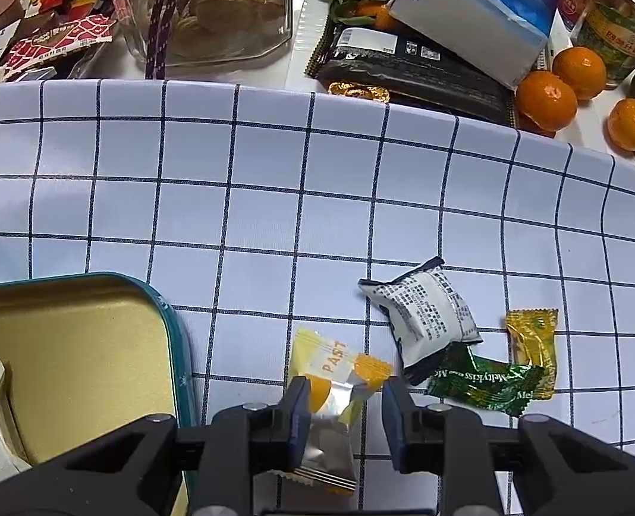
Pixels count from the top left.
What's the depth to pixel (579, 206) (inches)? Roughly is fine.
roughly 10 in

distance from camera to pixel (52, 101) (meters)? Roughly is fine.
roughly 0.22 m

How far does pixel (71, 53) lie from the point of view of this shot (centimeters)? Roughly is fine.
roughly 25 cm

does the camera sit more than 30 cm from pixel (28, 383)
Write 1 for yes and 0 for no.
0

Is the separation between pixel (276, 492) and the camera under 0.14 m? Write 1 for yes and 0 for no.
0

